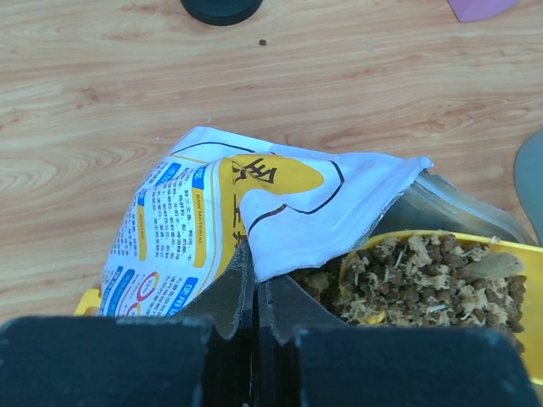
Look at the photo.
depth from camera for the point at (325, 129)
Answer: approximately 17.3 inches
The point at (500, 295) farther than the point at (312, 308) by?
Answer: approximately 3.3 inches
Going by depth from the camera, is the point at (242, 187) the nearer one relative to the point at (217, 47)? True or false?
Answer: true
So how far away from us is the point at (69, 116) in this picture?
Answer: approximately 16.7 inches
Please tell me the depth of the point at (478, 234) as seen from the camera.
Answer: approximately 6.9 inches
